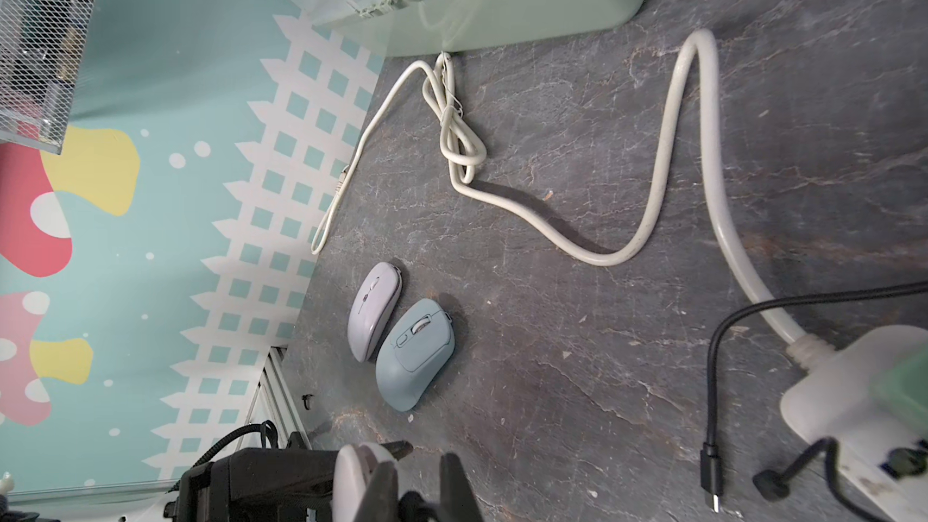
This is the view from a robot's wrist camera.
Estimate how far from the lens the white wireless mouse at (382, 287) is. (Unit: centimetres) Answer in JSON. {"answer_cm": 40.0}
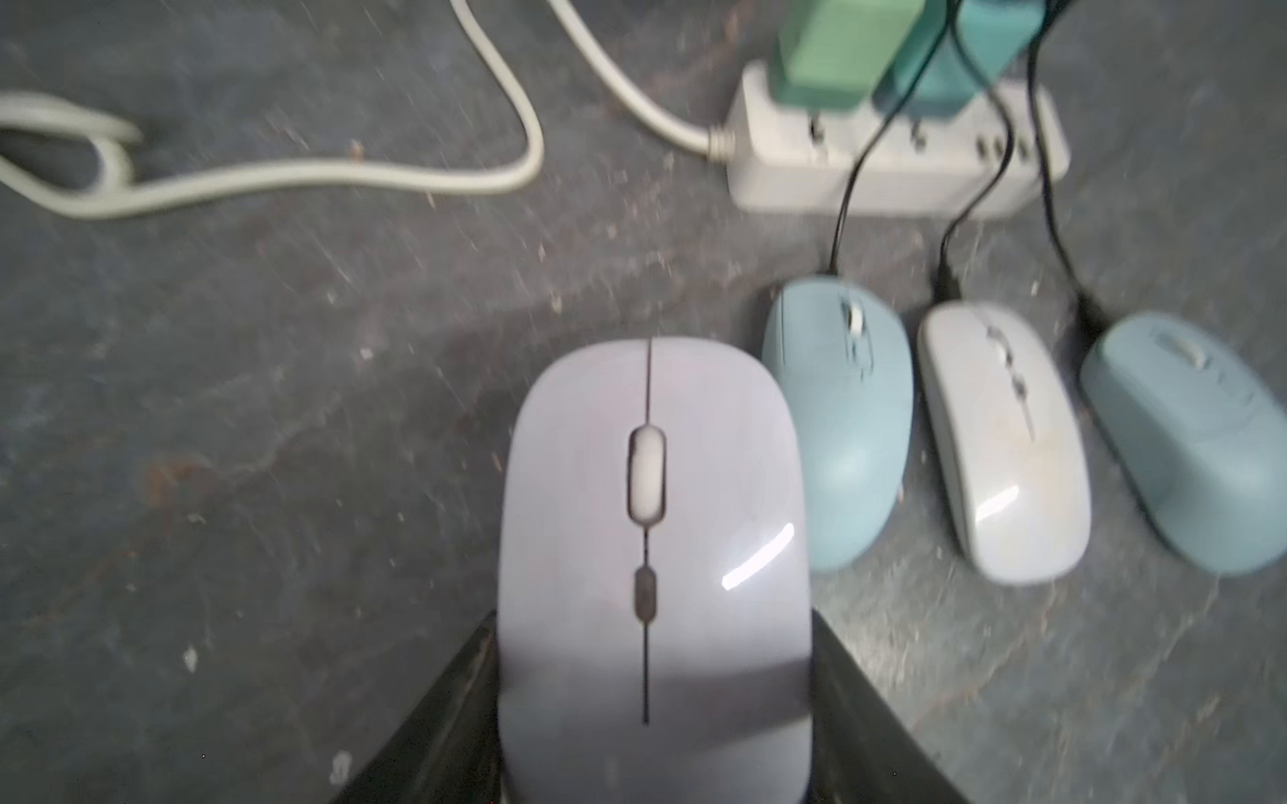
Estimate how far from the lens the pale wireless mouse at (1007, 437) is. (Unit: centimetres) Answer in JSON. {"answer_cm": 17.5}
